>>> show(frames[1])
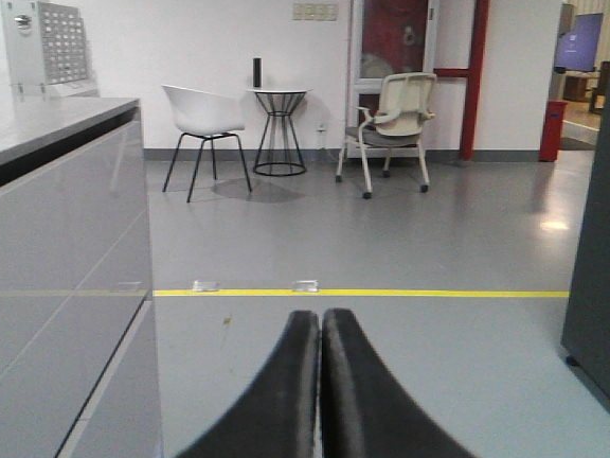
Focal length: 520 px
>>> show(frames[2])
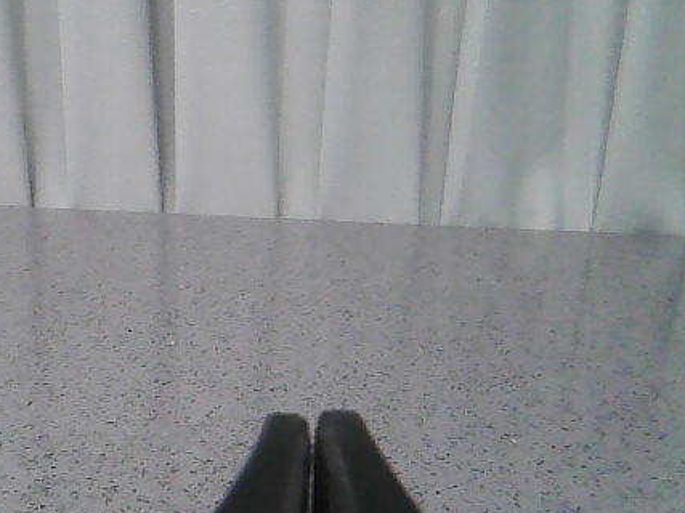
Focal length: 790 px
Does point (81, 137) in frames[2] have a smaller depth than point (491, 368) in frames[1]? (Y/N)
Y

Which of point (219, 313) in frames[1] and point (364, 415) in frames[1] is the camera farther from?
point (219, 313) in frames[1]

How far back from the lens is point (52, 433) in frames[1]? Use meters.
0.71 metres

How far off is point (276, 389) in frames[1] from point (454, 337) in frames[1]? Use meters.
2.08 metres

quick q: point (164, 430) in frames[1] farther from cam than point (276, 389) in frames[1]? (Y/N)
Y

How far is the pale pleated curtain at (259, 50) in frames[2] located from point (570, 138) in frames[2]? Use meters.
0.31 metres

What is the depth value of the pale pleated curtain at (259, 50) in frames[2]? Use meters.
0.74 metres

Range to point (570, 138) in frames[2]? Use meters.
0.78 metres

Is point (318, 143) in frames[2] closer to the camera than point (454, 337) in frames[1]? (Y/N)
Y

